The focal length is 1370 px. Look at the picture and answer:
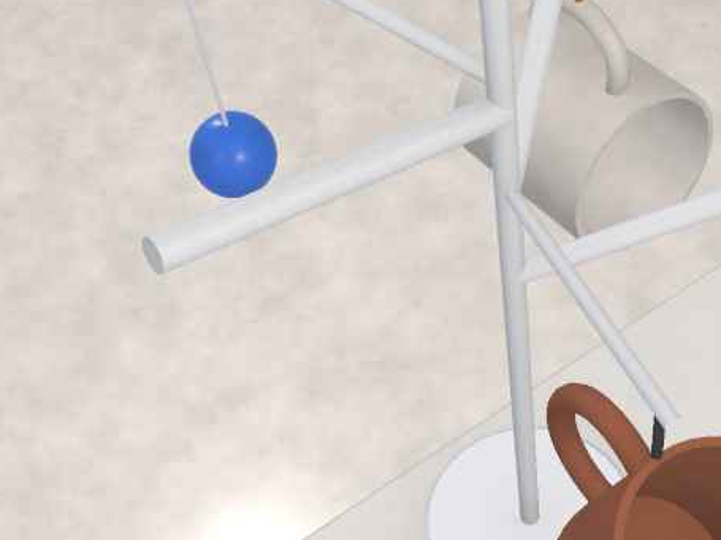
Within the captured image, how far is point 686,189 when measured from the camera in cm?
62.6

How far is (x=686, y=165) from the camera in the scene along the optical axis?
0.626 metres

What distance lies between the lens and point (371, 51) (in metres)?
2.021

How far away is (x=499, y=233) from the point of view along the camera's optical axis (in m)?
0.495

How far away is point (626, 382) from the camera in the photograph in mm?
737

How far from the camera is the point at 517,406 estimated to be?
58.8 centimetres

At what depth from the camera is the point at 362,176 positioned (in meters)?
0.415

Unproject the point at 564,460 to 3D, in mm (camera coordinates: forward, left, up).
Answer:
(471, -71, -66)

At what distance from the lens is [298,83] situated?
2.000 metres

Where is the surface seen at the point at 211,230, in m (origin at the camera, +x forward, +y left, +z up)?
(0.390, 0.042, 0.011)

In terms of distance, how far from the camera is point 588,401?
0.427 m

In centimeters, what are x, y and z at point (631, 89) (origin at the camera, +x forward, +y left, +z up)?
(57.6, -11.5, 7.7)
